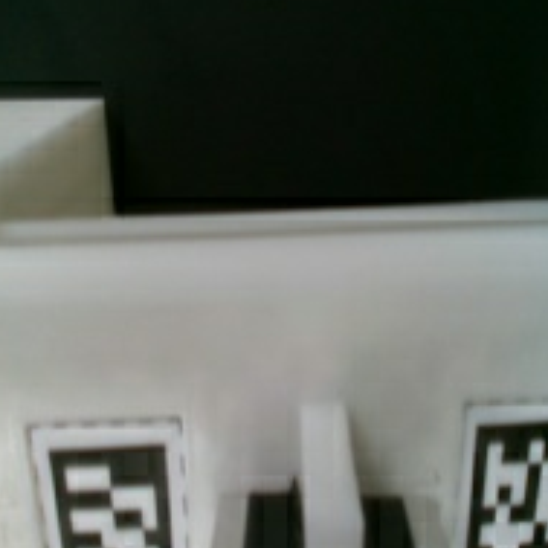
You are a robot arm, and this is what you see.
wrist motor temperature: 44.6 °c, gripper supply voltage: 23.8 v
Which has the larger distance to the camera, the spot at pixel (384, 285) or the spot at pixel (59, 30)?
The spot at pixel (59, 30)

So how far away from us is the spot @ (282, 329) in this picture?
0.071 m

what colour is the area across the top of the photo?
very dark, almost black

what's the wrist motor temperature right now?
the wrist motor is at 44.6 °c.

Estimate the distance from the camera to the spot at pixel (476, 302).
0.069 m

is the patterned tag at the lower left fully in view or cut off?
cut off at the bottom

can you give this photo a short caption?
pale surface with black and white tags against a dark background

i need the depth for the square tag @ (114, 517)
0.078 m

